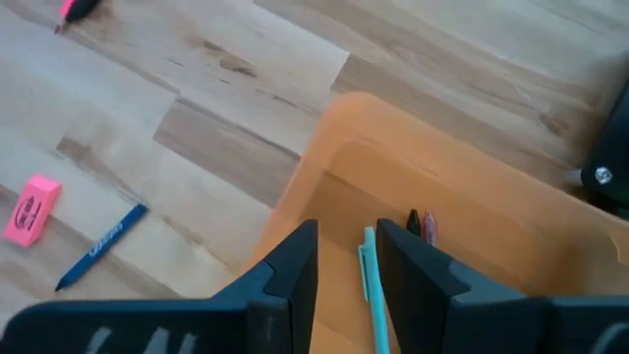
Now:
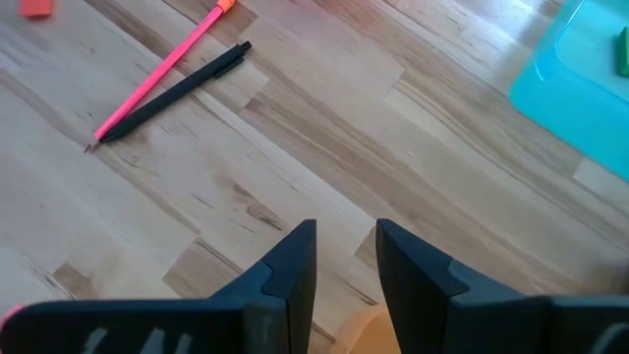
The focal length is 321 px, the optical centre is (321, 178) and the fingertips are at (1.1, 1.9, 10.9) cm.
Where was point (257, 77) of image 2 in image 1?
out of view
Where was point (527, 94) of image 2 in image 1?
out of view
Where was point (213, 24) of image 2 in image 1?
out of view
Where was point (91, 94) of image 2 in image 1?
out of view
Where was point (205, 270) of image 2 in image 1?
[191, 124]
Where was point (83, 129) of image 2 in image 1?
[47, 12]
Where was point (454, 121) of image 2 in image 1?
out of view
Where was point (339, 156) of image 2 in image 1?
out of view
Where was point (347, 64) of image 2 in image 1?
out of view
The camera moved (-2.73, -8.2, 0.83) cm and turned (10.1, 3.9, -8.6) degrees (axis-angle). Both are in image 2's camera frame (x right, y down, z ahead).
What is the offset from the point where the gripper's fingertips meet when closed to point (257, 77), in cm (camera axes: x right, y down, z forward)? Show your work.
Match in image 1: out of view, so can't triangulate
Estimated depth: about 27.7 cm
Right of the camera = (x - centre x) * depth / focal length = (257 - 321) * 27.7 / 321 = -5.5 cm
Down from the camera = (y - centre y) * depth / focal length = (77 - 178) * 27.7 / 321 = -8.7 cm
From the fingertips = (right, down, depth) - fingertips = (-5.5, -8.7, 27.7) - (1.1, 1.9, 10.9) = (-6.6, -10.6, 16.8) cm
Would the fingertips close on that exact spot? no
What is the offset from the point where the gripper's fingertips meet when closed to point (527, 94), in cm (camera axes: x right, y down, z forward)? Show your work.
Match in image 1: out of view, so can't triangulate
Estimated depth: about 26.1 cm
Right of the camera: about 17.0 cm
Down from the camera: about -6.9 cm
From the fingertips = (right, down, depth) - fingertips = (17.0, -6.9, 26.1) - (1.1, 1.9, 10.9) = (15.9, -8.8, 15.2) cm
Would the fingertips close on that exact spot? no
